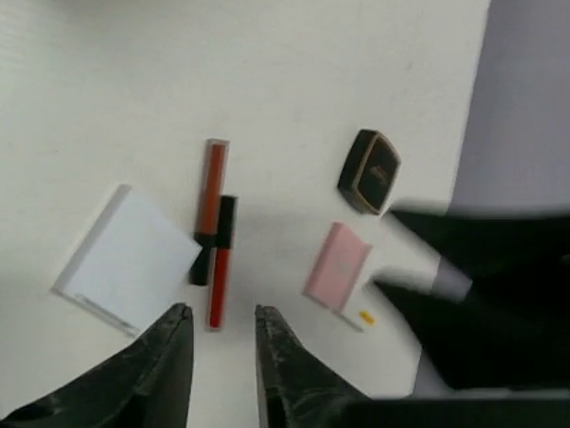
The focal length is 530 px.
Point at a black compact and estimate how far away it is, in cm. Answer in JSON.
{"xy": [368, 171], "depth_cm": 49.0}
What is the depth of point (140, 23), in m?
0.308
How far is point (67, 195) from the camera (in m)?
0.301
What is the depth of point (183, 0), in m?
0.324
